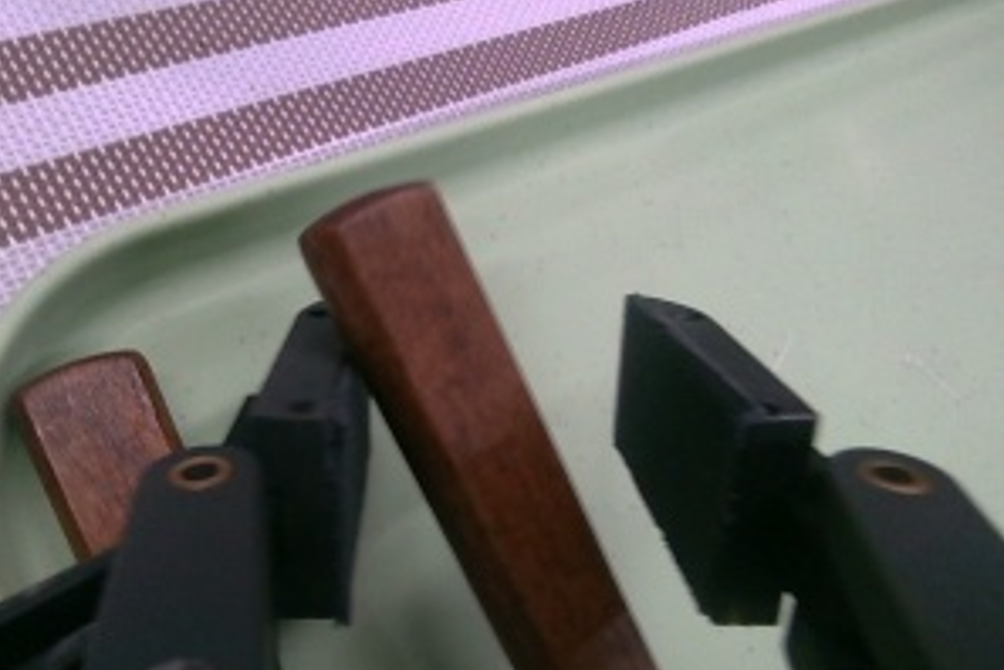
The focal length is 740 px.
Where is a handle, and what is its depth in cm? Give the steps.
Pixel: (383, 255)
Edge pixels: (437, 514), (555, 457)
Size in the image = √((555 - 437)² + (514 - 457)²) = 131 px
Real size ≈ 1.4 cm
Distance from the camera = focal length × real size / size in the image = 740 × 1.4 / 131 = 7.9 cm
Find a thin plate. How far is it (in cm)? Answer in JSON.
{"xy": [853, 181], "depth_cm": 17.8}
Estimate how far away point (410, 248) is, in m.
0.076
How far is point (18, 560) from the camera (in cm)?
8.6
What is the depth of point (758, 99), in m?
0.175
